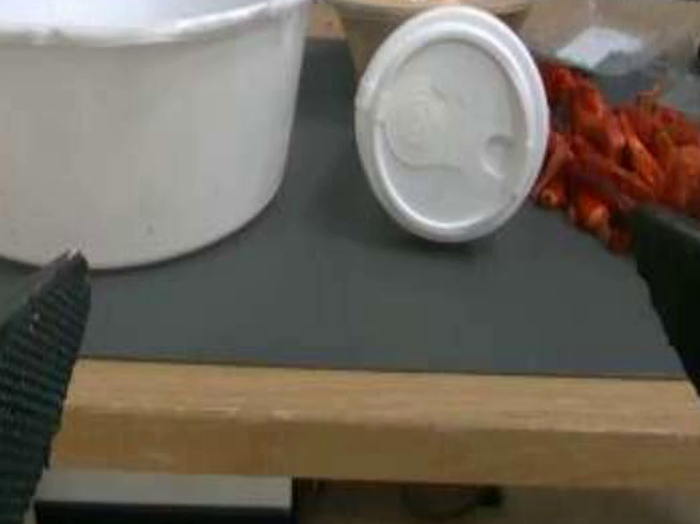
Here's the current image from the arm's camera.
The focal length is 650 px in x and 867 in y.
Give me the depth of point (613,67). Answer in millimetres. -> 546
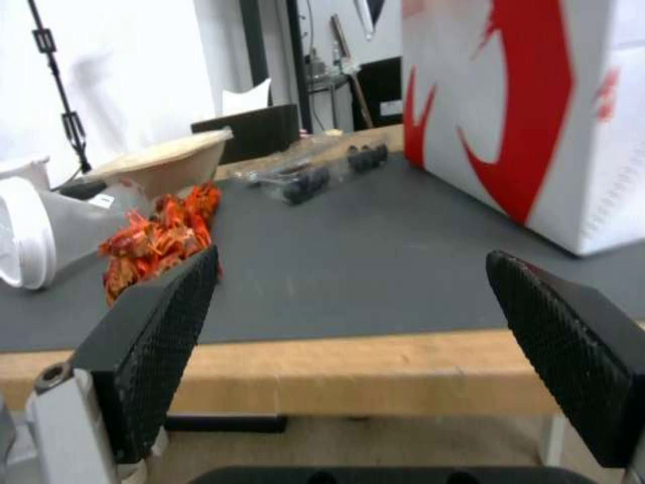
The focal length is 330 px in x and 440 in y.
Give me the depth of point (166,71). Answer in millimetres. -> 826
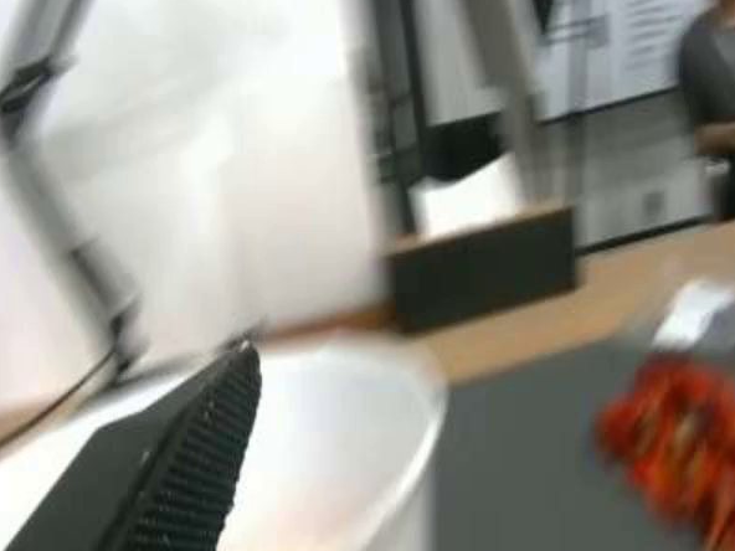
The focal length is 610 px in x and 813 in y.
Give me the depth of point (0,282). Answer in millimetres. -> 768
